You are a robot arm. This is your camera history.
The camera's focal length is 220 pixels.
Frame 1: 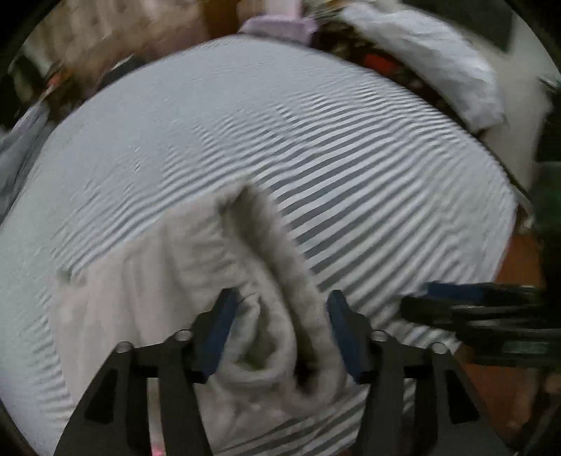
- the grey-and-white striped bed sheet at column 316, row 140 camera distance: 305 millimeters.
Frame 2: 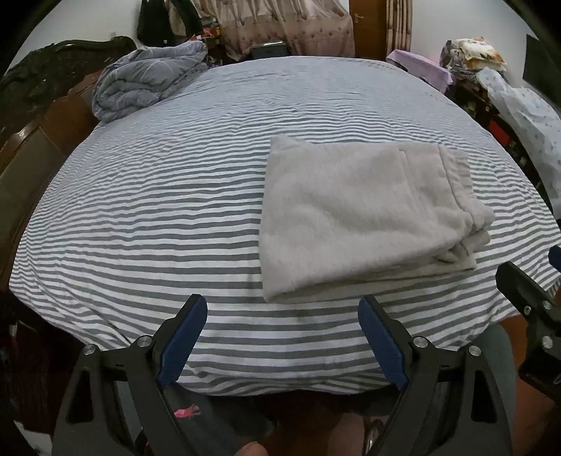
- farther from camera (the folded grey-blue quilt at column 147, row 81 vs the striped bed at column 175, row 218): The folded grey-blue quilt.
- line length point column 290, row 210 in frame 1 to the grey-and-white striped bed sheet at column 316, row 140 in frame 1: 137 millimeters.
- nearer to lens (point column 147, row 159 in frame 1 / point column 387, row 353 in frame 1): Point column 387, row 353 in frame 1.
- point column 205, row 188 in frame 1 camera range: 267 millimeters.
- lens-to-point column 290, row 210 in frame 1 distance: 247 millimeters.
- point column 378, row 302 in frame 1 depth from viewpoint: 195 millimeters.
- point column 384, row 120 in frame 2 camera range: 439 millimeters.
